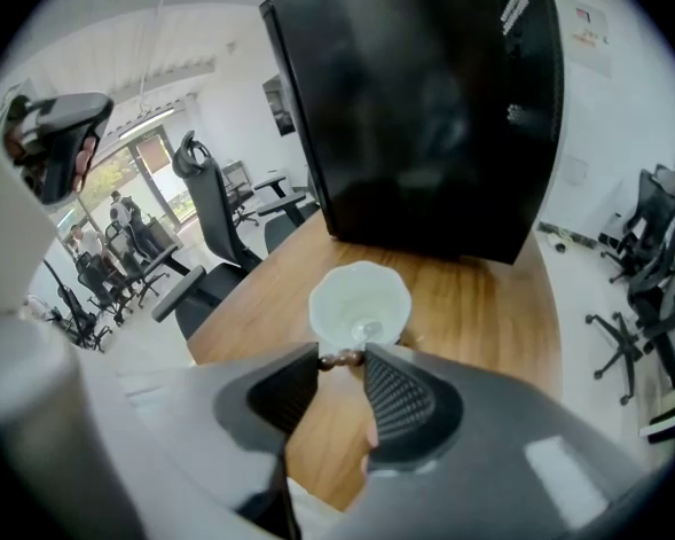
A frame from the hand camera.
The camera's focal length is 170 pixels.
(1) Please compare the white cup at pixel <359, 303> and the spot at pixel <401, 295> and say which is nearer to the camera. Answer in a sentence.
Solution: It looks like the spot at pixel <401, 295> is nearer.
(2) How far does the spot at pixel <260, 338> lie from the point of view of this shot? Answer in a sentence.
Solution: It's about 26.4 centimetres away.
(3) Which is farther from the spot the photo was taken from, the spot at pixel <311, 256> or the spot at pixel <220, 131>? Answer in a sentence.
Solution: I think the spot at pixel <220, 131>.
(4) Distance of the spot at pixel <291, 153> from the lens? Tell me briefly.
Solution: Approximately 232.8 centimetres.
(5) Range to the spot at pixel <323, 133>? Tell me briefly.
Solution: Around 22.5 centimetres.
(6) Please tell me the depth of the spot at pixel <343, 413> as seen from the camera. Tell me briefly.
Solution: Maybe 16.9 centimetres.
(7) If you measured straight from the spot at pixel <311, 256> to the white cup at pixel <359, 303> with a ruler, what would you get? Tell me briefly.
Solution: Straight line: 21.0 centimetres.
